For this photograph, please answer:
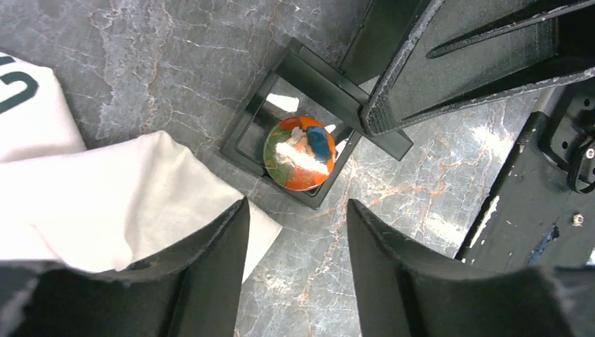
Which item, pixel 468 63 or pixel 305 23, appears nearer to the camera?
pixel 468 63

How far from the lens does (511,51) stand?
11.0 centimetres

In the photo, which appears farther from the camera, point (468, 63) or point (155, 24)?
point (155, 24)

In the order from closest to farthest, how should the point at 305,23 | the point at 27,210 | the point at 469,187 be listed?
the point at 27,210 → the point at 305,23 → the point at 469,187

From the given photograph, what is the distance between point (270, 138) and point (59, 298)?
140mm

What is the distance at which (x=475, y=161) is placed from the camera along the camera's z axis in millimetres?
228

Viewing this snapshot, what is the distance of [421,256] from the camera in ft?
0.26

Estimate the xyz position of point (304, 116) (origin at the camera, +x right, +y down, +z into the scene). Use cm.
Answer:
(0.1, -3.1, 18.0)

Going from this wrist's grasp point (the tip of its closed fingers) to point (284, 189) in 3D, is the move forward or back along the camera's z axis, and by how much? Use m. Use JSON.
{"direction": "forward", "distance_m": 0.037}

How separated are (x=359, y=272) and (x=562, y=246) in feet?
0.77

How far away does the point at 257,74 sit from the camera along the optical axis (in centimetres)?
18.5

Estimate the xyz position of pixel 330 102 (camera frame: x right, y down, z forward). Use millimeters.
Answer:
(12, -27, 123)

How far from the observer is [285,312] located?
0.649 ft

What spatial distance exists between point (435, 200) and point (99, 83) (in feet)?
0.74

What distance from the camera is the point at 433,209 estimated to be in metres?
0.22

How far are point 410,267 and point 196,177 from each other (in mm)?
136

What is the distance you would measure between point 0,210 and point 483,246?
29.6cm

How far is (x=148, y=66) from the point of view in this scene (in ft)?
0.56

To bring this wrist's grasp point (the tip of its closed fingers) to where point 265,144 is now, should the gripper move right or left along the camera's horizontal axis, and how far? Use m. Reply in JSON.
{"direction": "left", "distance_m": 0.019}

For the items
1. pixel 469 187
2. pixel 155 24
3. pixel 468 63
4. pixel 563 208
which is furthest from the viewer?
pixel 563 208

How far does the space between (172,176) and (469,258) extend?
220mm

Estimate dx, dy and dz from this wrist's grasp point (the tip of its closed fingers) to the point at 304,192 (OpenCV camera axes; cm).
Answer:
(0.4, -0.4, 3.7)

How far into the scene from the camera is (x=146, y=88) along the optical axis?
0.17m

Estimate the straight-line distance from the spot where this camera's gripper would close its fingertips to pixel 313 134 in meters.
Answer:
0.04

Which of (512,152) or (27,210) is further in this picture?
(512,152)

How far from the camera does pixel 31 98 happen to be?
150 millimetres

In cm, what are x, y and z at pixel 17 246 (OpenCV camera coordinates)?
(-12.8, 3.5, 13.6)
